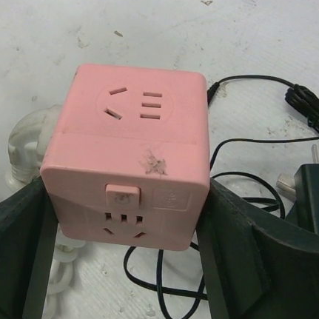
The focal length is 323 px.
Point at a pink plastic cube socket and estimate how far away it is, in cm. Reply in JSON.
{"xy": [128, 158], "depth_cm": 11.0}
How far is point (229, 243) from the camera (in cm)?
9.5
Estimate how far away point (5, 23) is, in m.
0.393
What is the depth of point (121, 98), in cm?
12.9
